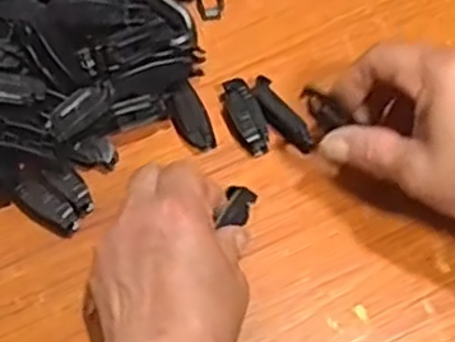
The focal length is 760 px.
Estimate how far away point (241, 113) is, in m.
0.471
